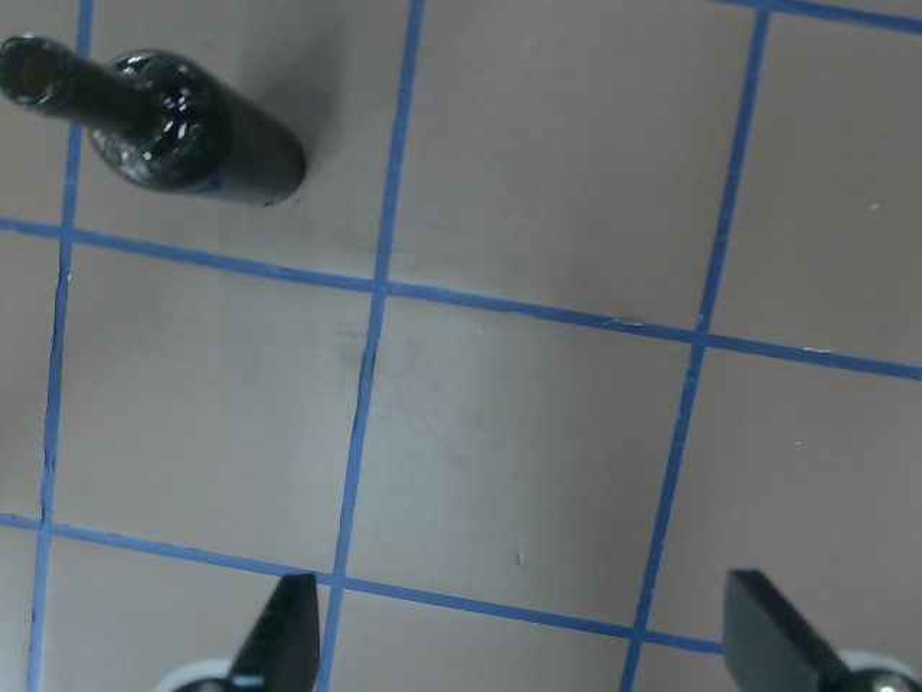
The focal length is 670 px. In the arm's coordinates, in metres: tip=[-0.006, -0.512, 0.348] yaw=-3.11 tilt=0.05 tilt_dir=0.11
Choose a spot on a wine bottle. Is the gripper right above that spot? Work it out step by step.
Wine bottle: pixel (167, 126)
Where the gripper would land: (505, 374)
Offset right in the picture ≈ -0.162 m
Offset up in the picture ≈ 0.147 m
Picture right, in the arm's axes = (cos(yaw), sin(yaw)) = (cos(-3.11), sin(-3.11)) = (-1.000, -0.032)
Picture up, in the arm's axes = (-sin(yaw), cos(yaw)) = (0.032, -1.000)
Move = offset right × picture right + offset up × picture up = -0.162 × (-1.000, -0.032) + 0.147 × (0.032, -1.000) = (0.167, -0.142) m
New position = tip + move = (-0.006, -0.512) + (0.167, -0.142) = (0.161, -0.654) m
Length of the move = √(0.167² + (-0.142)²) = 0.219 m
Lined up (within 0.02 m)? 0.219 ≥ 0.02, so no
